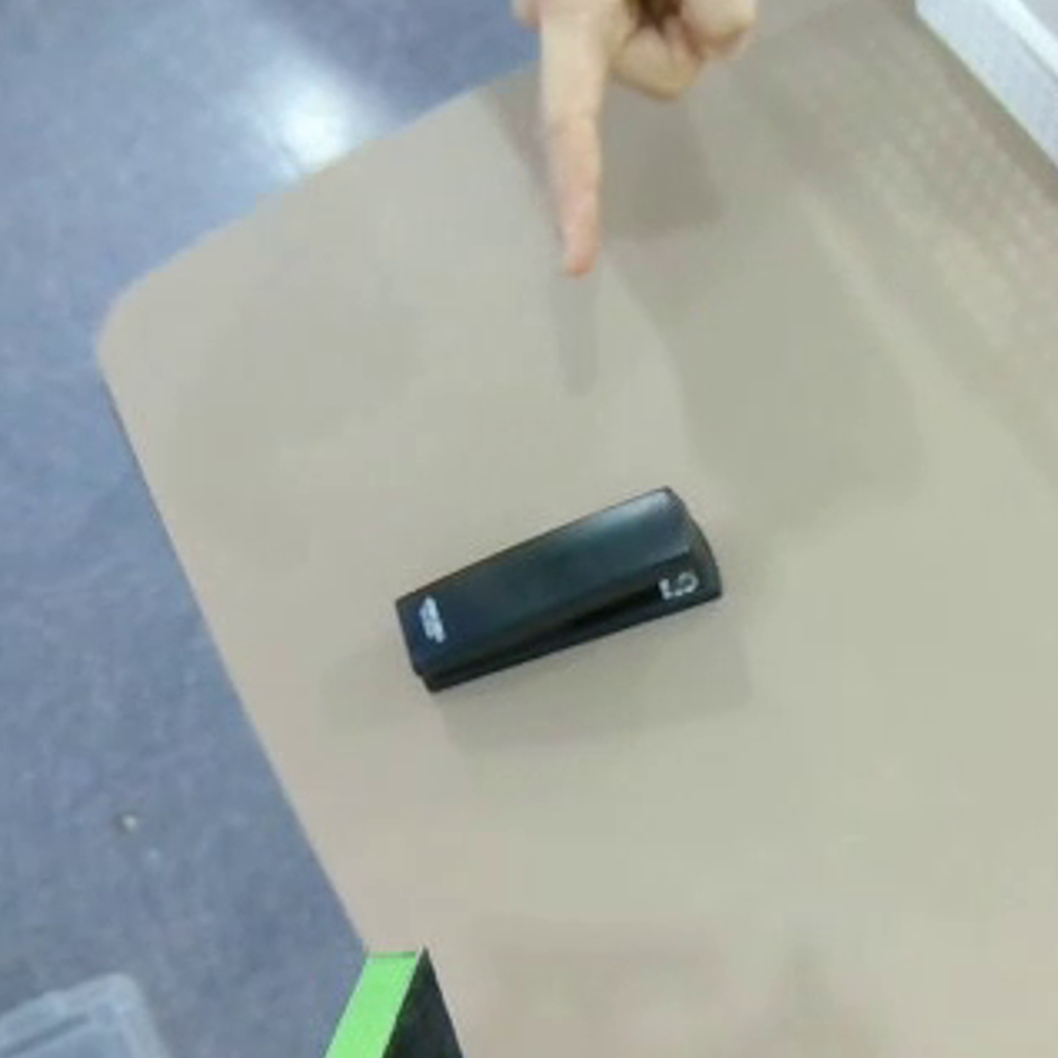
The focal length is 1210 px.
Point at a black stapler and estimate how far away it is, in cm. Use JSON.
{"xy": [627, 567], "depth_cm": 42.0}
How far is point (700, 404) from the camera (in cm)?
49.0
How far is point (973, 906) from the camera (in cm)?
42.9
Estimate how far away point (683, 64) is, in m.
0.434
